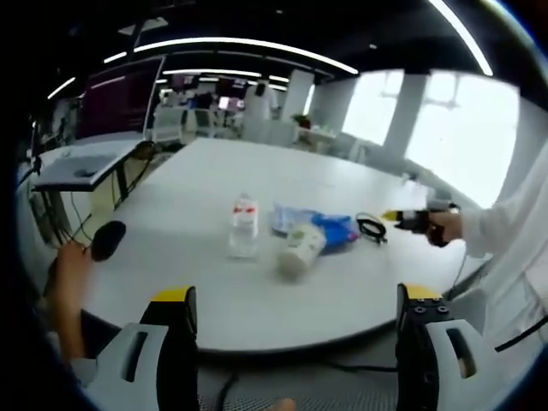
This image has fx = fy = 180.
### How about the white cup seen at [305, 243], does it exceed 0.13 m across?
Nope

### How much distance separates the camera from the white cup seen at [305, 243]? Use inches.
It's roughly 11.9 in from the lens.

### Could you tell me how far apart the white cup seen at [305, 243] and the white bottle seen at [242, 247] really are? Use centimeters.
Approximately 11.9 cm.

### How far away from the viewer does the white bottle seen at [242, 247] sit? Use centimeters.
32.8 cm or so.

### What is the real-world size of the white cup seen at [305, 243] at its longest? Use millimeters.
Approximately 98 mm.

